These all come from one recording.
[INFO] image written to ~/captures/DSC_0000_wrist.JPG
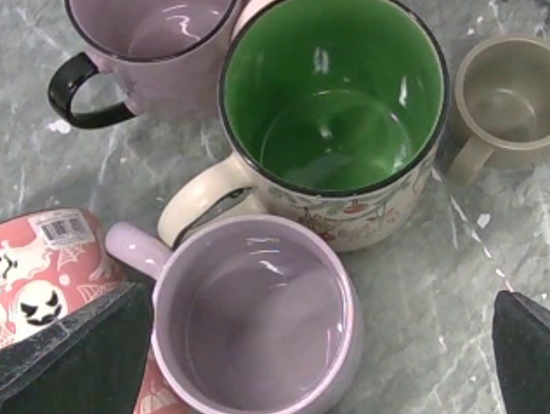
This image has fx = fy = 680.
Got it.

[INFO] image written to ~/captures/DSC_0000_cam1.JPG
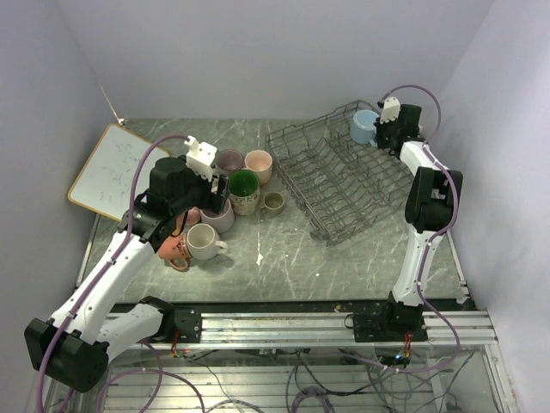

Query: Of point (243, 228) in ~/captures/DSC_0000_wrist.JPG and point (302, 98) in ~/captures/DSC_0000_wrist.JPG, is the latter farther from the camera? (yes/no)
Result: yes
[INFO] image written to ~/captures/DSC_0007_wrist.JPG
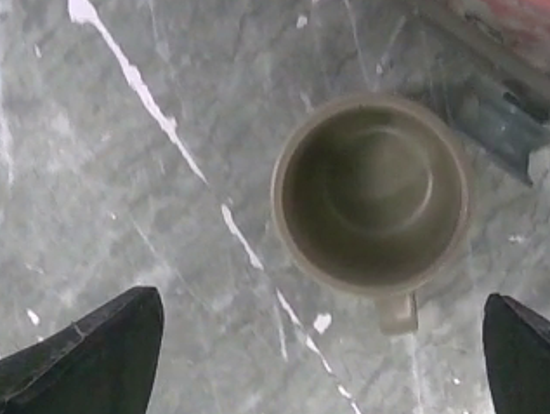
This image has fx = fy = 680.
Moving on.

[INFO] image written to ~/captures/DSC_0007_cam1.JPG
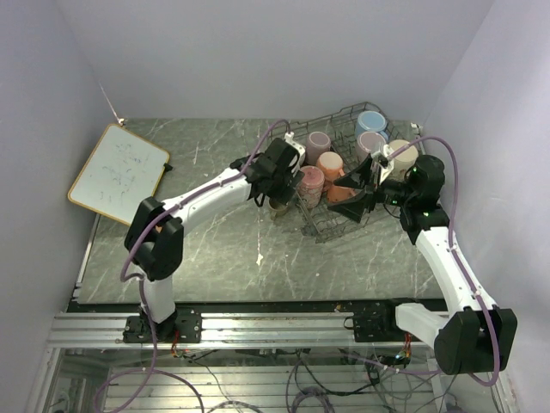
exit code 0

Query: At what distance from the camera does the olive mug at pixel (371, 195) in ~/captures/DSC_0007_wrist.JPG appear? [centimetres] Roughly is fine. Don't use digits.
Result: twenty-seven centimetres
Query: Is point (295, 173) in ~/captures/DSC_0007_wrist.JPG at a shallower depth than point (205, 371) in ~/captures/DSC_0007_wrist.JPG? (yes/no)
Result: yes
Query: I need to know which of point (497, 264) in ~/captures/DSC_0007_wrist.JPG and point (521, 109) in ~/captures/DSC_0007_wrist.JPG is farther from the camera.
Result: point (497, 264) in ~/captures/DSC_0007_wrist.JPG
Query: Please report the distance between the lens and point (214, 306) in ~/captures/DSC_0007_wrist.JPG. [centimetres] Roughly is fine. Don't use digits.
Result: twenty-nine centimetres
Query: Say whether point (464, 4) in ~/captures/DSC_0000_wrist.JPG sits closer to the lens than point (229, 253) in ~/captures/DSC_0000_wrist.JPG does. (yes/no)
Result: no
